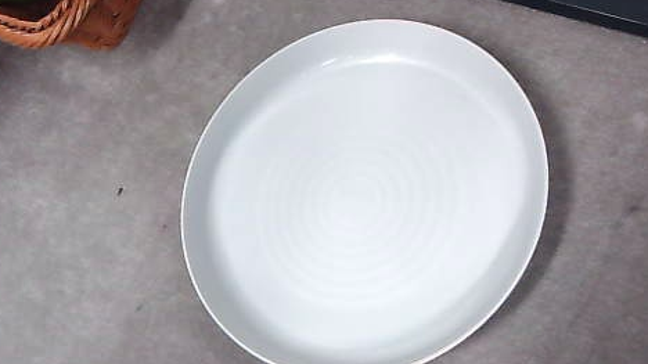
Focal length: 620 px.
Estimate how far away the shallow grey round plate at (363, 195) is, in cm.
30.0
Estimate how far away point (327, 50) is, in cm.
33.8
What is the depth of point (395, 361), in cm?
28.7
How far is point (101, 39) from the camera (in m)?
0.404
